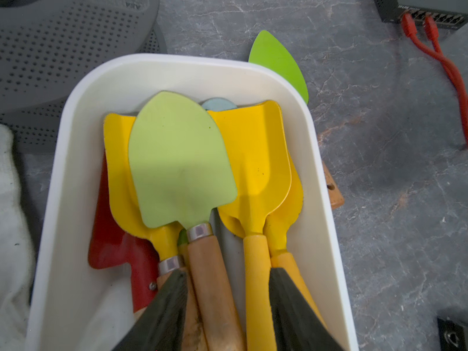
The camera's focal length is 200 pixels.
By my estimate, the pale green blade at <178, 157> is 146 mm from the camera.
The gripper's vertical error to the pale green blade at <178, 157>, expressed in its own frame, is 30 mm up.
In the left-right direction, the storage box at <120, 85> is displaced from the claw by 70 mm left.
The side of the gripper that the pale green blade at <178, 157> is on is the left.
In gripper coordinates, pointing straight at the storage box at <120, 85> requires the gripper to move up.
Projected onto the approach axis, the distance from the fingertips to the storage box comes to 77 mm.
